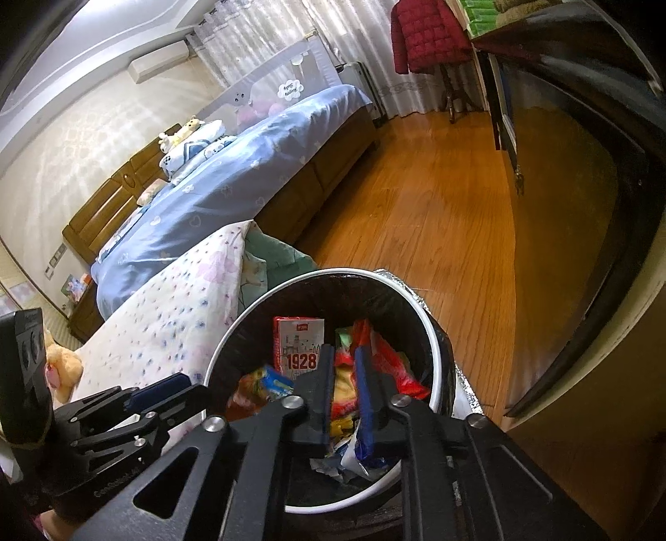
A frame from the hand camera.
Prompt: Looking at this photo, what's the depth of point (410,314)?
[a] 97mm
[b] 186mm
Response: b

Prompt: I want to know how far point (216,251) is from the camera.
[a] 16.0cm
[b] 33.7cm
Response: b

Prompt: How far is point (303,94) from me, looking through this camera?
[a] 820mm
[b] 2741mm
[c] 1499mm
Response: c

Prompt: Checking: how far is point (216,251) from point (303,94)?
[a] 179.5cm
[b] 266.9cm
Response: a

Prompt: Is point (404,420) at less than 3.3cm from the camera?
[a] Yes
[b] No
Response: b

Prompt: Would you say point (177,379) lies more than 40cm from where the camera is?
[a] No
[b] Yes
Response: a

